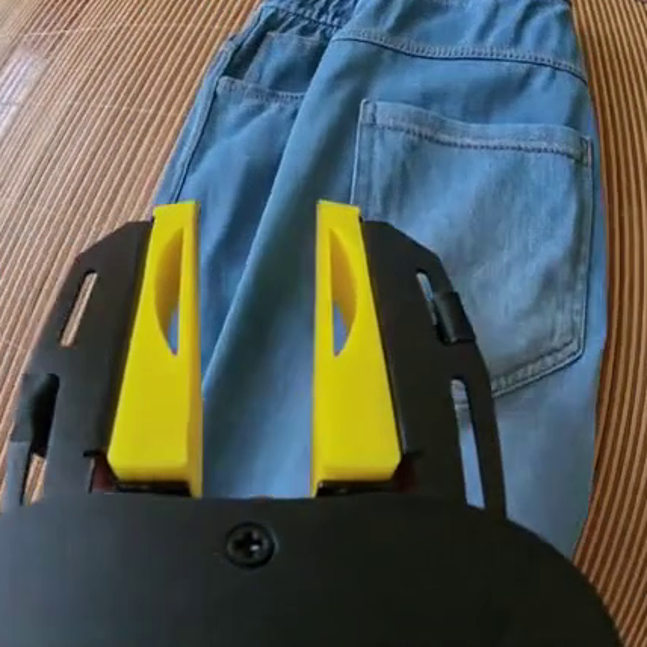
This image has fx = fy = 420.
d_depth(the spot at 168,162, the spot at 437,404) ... 151 mm
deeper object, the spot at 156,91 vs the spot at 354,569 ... the spot at 156,91
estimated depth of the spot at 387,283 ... 95 mm
